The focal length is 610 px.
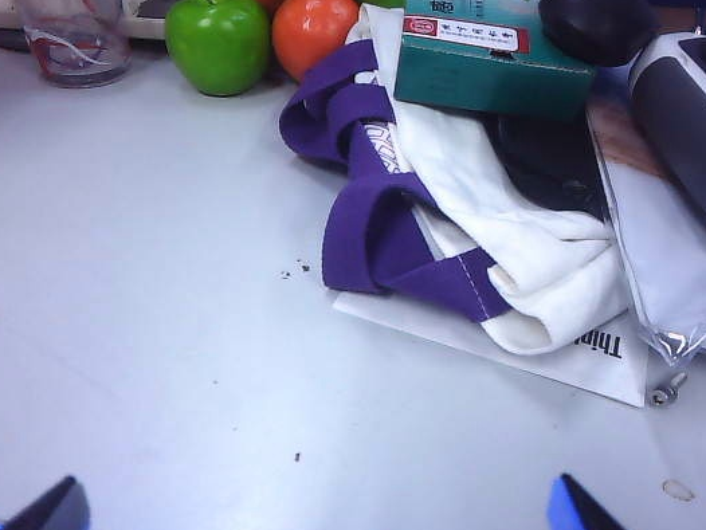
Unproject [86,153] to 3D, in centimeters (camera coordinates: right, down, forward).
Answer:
(-17.9, -7.5, 41.8)

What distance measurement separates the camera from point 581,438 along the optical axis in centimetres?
25.0

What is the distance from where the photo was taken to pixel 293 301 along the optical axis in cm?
30.9

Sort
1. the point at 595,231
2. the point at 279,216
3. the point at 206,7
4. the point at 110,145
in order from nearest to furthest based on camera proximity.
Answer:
the point at 595,231
the point at 279,216
the point at 110,145
the point at 206,7

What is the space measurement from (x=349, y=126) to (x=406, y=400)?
16.2 centimetres

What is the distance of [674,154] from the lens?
0.987 ft

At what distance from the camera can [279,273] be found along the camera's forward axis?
32.6 centimetres

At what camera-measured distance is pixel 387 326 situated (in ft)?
0.971

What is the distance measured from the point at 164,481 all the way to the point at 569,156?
25.1 centimetres

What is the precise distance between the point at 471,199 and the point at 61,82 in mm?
368

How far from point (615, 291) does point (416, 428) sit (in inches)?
4.31

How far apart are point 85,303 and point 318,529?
0.537 ft

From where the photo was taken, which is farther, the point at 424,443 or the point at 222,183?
the point at 222,183

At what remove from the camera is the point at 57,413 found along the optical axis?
0.256 m

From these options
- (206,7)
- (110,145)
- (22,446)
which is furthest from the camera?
(206,7)

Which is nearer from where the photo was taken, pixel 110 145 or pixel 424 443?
pixel 424 443

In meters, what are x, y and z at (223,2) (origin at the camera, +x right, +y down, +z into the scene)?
(-0.098, -0.200, 0.464)

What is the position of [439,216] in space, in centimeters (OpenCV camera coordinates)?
(4.2, -2.3, 29.1)

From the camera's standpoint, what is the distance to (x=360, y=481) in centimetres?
23.4

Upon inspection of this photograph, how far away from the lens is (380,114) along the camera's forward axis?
1.124ft

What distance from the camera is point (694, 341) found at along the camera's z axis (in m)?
0.259

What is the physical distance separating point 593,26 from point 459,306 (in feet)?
0.551

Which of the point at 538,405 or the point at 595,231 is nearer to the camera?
the point at 538,405
